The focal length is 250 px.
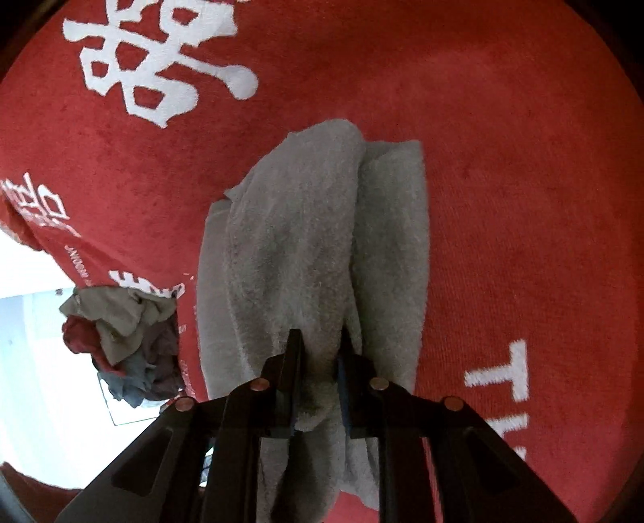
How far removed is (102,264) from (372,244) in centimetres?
78.4

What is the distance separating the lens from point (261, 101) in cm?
15.7

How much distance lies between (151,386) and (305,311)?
3.737ft

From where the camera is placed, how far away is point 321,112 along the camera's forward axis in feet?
0.557

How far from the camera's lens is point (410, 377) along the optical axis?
4.38 inches

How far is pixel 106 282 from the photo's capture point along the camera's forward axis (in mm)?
686

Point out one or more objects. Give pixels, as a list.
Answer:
- red cover (503,161)
- grey cloth (306,241)

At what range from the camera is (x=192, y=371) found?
717 mm

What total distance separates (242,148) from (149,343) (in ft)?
3.227

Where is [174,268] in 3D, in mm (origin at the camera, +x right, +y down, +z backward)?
(-347, -14, -543)

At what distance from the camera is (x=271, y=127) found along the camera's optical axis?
0.610 feet

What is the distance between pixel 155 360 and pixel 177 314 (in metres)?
0.279

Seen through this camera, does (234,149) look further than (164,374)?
No

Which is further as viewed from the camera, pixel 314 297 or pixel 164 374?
pixel 164 374

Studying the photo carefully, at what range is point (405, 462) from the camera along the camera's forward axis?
4.7 cm

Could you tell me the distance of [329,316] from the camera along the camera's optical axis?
0.401 feet

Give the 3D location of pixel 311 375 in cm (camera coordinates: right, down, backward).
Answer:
(-0.2, 5.2, -11.9)

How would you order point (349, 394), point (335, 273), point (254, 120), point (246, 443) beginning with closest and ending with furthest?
point (246, 443)
point (349, 394)
point (335, 273)
point (254, 120)
